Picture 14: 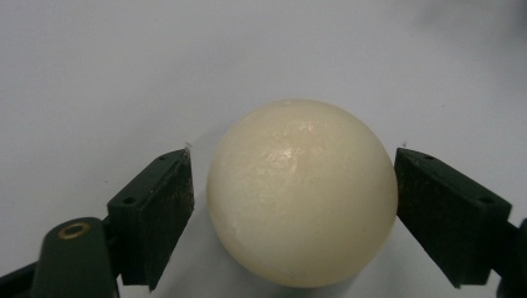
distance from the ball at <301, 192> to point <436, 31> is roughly 15.3cm
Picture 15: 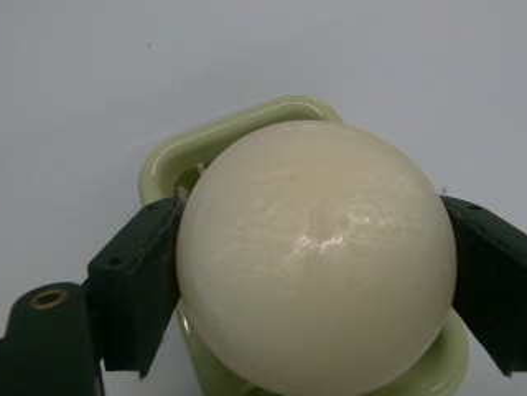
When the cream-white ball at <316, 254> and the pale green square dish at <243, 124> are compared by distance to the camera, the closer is the cream-white ball.
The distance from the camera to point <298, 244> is 7.1cm.
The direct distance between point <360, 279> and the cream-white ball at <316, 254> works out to 1.0cm.
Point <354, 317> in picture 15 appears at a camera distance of 7.0cm.
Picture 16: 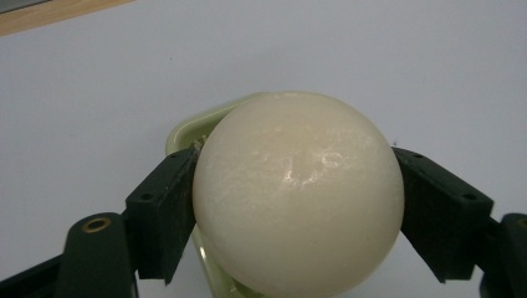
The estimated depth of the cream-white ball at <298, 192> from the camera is 7.1cm.
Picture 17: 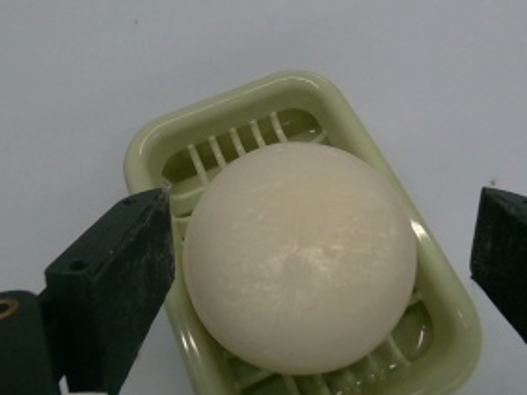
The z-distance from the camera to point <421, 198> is 16.6cm.
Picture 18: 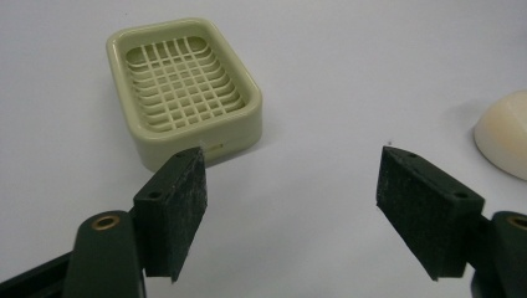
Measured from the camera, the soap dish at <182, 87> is 20.4cm away.
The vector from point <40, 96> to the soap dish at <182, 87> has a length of 11.0cm.
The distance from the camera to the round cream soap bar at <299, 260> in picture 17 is 10.4cm.
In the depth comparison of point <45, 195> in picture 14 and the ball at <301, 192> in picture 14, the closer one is the ball at <301, 192> in picture 14.
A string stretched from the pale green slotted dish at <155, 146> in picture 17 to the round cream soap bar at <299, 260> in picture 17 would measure 7.5cm.
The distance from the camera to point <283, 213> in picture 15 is 7.4cm.
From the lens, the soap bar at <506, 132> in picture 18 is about 18.1cm away.
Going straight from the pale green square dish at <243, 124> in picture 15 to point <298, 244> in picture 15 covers 8.6cm.
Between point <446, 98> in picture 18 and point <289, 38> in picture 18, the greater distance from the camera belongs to point <289, 38> in picture 18.
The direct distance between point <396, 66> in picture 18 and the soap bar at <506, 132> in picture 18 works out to 11.1cm.
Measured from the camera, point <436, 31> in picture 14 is 16.8cm away.
